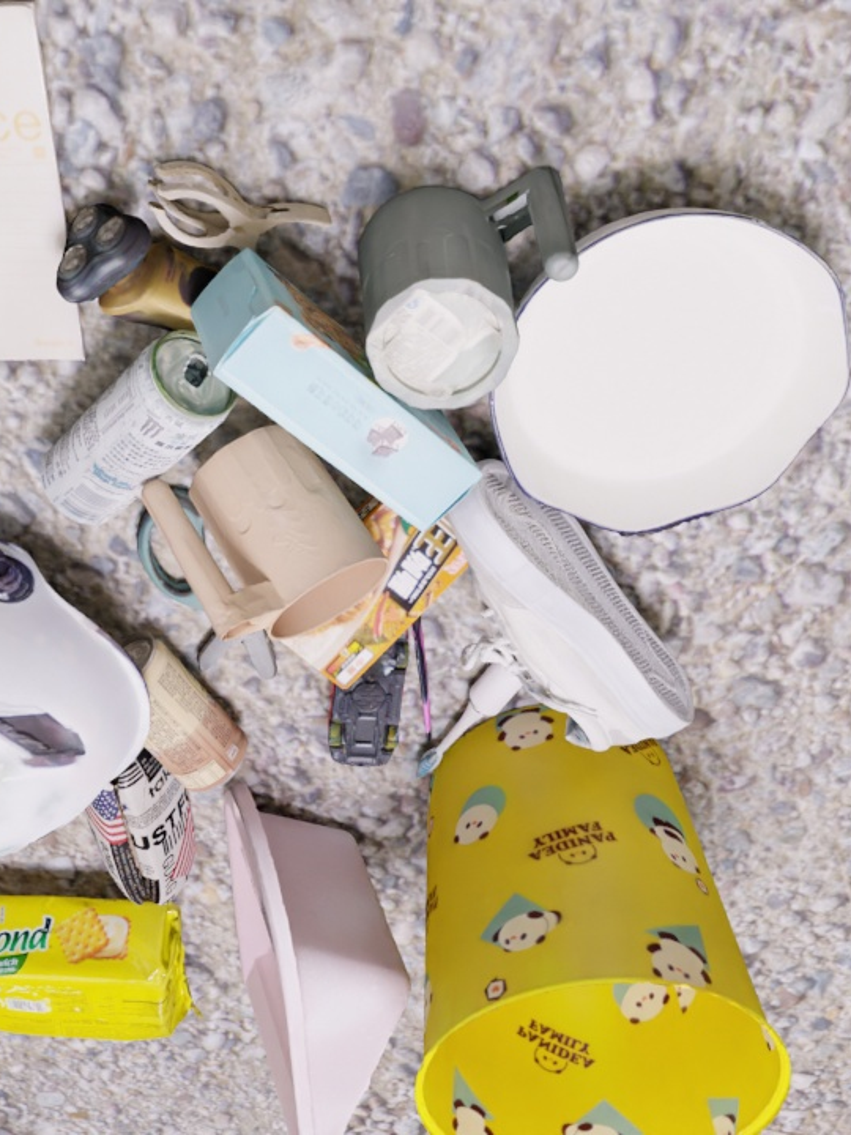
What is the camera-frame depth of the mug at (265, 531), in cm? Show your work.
Opposite edges: (222, 447), (323, 627)
Physical size across the line of sight ~ 12.1 cm
Apparent size = sqrt((323 - 222)**2 + (627 - 447)**2) = 206 px
Focal length ~ 1450 px
Distance from the camera = focal length * physical size / apparent size = 1450 * 12.1 / 206 = 85.2 cm
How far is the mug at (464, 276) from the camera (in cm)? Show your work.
Opposite edges: (449, 186), (449, 410)
Physical size across the line of sight ~ 11.9 cm
Apparent size = 410 - 186 = 224 px
Distance from the camera = focal length * physical size / apparent size = 1450 * 11.9 / 224 = 77.0 cm
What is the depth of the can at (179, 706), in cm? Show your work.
Opposite edges: (124, 648), (235, 772)
Physical size across the line of sight ~ 11.6 cm
Apparent size = sqrt((235 - 124)**2 + (772 - 648)**2) = 166 px
Distance from the camera = focal length * physical size / apparent size = 1450 * 11.6 / 166 = 101.3 cm
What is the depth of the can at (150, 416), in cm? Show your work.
Opposite edges: (54, 506), (205, 355)
Physical size across the line of sight ~ 12.4 cm
Apparent size = sqrt((205 - 54)**2 + (506 - 355)**2) = 214 px
Distance from the camera = focal length * physical size / apparent size = 1450 * 12.4 / 214 = 84.0 cm
